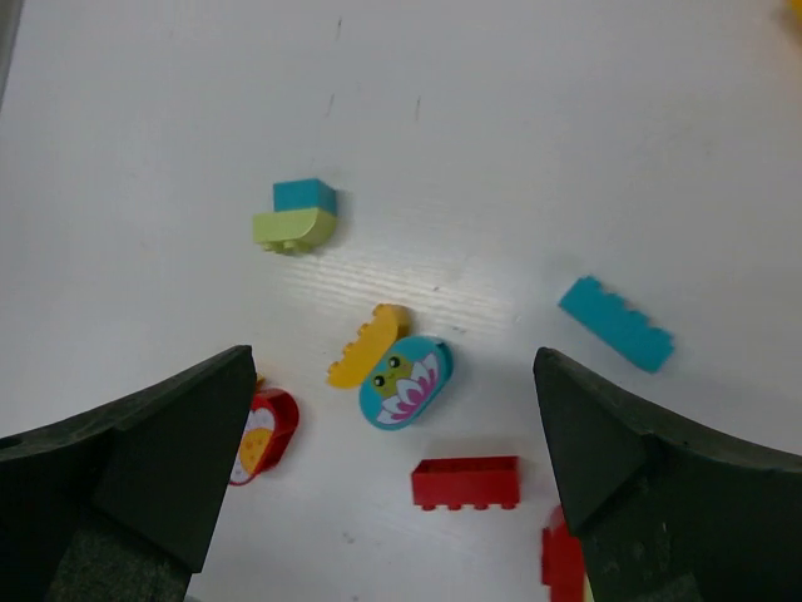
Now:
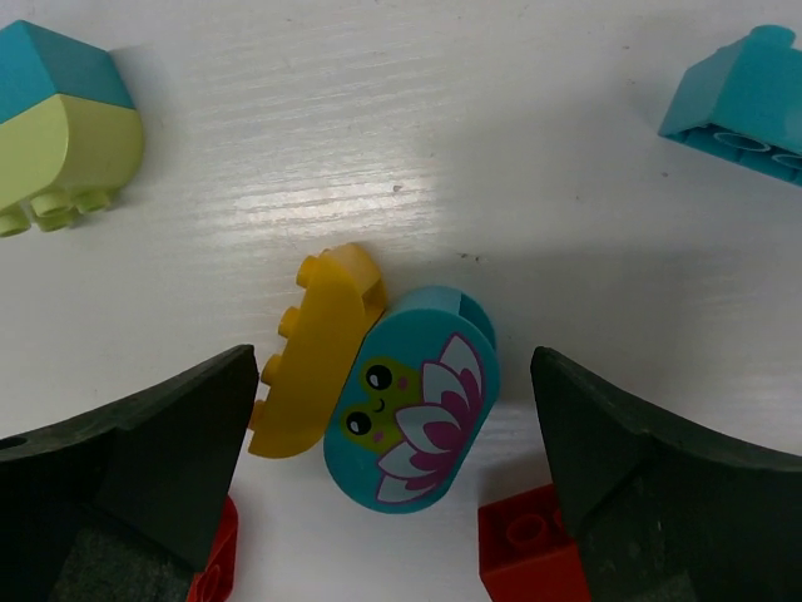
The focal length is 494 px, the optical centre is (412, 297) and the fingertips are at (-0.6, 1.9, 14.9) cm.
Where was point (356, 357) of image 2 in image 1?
[387, 351]
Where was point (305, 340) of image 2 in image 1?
[367, 338]
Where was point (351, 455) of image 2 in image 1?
[371, 395]
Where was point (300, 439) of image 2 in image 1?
[351, 381]
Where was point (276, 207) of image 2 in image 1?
[379, 278]
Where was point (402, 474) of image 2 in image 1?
[391, 410]
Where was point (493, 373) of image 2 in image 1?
[443, 373]
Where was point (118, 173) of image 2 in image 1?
[318, 240]
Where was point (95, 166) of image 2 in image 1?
[313, 235]
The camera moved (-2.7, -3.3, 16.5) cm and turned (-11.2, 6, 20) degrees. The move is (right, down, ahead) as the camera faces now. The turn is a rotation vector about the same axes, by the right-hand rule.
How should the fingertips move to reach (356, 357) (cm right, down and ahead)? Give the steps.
Match in image 1: (387, 351)
Lens distortion: small
With the camera's turn undone = (387, 351) rotated by (11.2, -6, -20) degrees = (339, 270)
Disparity in y = 270 - 357 = -87 px
Pixels from centre = 270 - 297 = -27 px
Depth = (focal length * move down - pixels from centre * move ahead) / disparity = (494 * (-3.3) - (-27) * 16.5) / (-87) = (-1630.2 - (-445.5)) / (-87) = -1184.7 / (-87) = 13.6 cm
Right of the camera = (x - centre x) * depth / focal length = (356 - 412) * 13.6 / 494 = -1.5 cm
Down from the camera = (y - centre y) * depth / focal length = (357 - 297) * 13.6 / 494 = 1.7 cm
Offset = (right, down, depth) - fingertips = (-1.5, 1.7, 13.6) - (-0.6, 1.9, 14.9) = (-0.9, -0.2, -1.3) cm
Between the fingers? maybe
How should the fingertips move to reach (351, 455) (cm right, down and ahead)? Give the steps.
Match in image 1: (371, 395)
Lens distortion: small
With the camera's turn undone = (371, 395) rotated by (11.2, -6, -20) degrees = (340, 316)
Disparity in y = 316 - 455 = -139 px
Pixels from centre = 316 - 297 = 19 px
Depth = (focal length * move down - pixels from centre * move ahead) / disparity = (494 * (-3.3) - 19 * 16.5) / (-139) = (-1630.2 - 313.5) / (-139) = -1943.7 / (-139) = 14.0 cm
Right of the camera = (x - centre x) * depth / focal length = (351 - 412) * 14.0 / 494 = -1.7 cm
Down from the camera = (y - centre y) * depth / focal length = (455 - 297) * 14.0 / 494 = 4.5 cm
Offset = (right, down, depth) - fingertips = (-1.7, 4.5, 14.0) - (-0.6, 1.9, 14.9) = (-1.1, 2.6, -0.9) cm
Between the fingers? maybe
